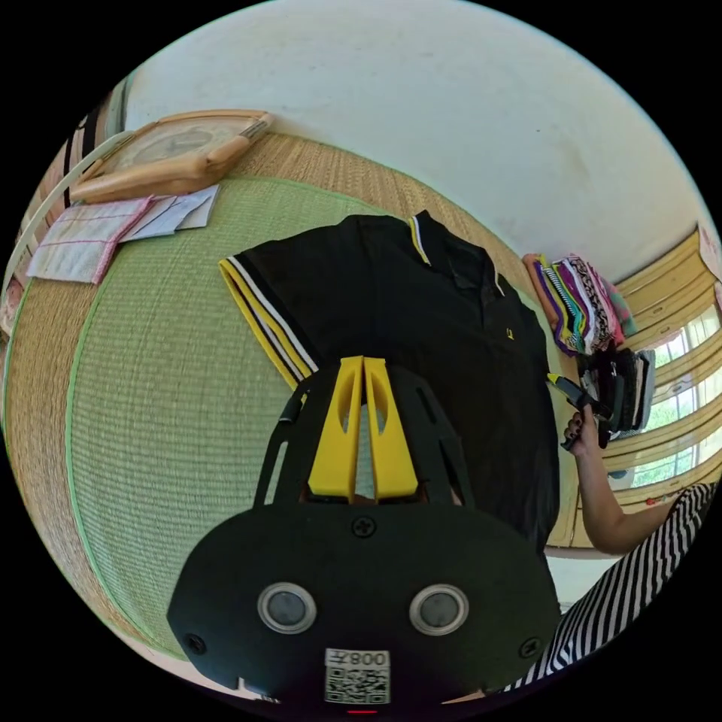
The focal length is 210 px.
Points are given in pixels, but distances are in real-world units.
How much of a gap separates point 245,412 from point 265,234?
19.2 centimetres

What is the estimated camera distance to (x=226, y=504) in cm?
12.1

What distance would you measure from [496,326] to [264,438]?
400 mm

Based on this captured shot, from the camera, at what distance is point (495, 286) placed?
1.262 ft

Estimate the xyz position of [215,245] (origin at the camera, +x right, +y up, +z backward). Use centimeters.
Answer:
(-15.6, 12.9, -16.7)

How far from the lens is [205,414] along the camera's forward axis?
0.13 metres

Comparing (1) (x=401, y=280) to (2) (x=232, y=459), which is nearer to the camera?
(2) (x=232, y=459)

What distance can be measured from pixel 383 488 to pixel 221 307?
189 millimetres

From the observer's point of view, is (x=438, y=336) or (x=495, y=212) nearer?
(x=438, y=336)

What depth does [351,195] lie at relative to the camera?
27.8cm

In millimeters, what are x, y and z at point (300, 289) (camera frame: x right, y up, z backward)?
(-61, 75, -189)

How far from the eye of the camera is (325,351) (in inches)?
7.31

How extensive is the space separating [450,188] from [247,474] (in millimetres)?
730

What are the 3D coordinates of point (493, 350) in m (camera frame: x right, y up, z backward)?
(0.218, 0.031, -0.317)

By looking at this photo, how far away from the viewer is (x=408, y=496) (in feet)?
0.20

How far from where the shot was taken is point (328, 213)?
244 mm

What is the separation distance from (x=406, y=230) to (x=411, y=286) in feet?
0.38

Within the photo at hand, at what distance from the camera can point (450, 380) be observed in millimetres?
251

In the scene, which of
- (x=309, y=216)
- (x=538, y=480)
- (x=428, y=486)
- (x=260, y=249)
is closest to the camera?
(x=428, y=486)

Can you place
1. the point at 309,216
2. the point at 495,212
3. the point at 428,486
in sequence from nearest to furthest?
the point at 428,486 → the point at 309,216 → the point at 495,212

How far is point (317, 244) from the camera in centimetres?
21.5

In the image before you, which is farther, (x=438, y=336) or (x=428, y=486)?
(x=438, y=336)

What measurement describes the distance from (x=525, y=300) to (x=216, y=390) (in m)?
0.73
